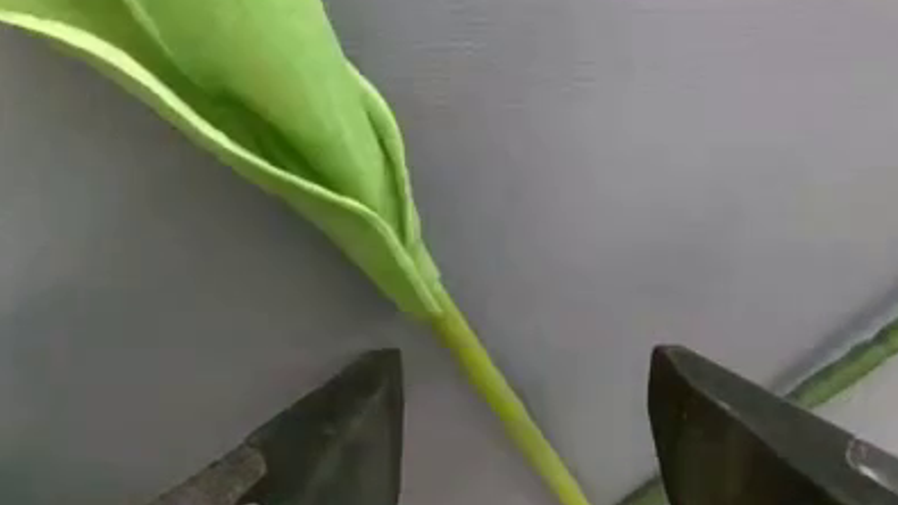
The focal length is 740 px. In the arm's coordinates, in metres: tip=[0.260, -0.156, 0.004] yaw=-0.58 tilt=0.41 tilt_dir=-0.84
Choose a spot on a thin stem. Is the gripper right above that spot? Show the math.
Thin stem: pixel (524, 435)
Going straight down, the gripper lands at: (512, 368)
Gap right in the image ≈ 0.003 m
Gap up in the image ≈ -0.014 m
Image right, in the arm's axes = (cos(yaw), sin(yaw)) = (cos(-0.58), sin(-0.58)) = (0.836, -0.548)
Image up, in the arm's axes = (-sin(yaw), cos(yaw)) = (0.548, 0.836)
Move = gap right * image right + gap up * image up = 0.003 * (0.836, -0.548) + (-0.014) * (0.548, 0.836) = (-0.005, -0.013) m
Goal = tip + move = (0.260, -0.156) + (-0.005, -0.013) = (0.255, -0.169) m
Distance to move = sqrt((-0.005)^2 + (-0.013)^2) = 0.014 m
Lined up (within 0.02 m)? 0.014 < 0.02, so yes
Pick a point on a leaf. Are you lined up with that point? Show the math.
Leaf: pixel (246, 44)
Going straight down, the gripper lands at: (512, 368)
Gap right in the image ≈ -0.035 m
Gap up in the image ≈ 0.053 m
Image right, in the arm's axes = (cos(yaw), sin(yaw)) = (cos(-0.58), sin(-0.58)) = (0.836, -0.548)
Image up, in the arm's axes = (-sin(yaw), cos(yaw)) = (0.548, 0.836)
Move = gap right * image right + gap up * image up = -0.035 * (0.836, -0.548) + 0.053 * (0.548, 0.836) = (0.000, 0.063) m
Goal = tip + move = (0.260, -0.156) + (0.000, 0.063) = (0.260, -0.093) m
Distance to move = sqrt(0.000^2 + 0.063^2) = 0.063 m
Lined up (within 0.02 m)? 0.063 >= 0.02, so no
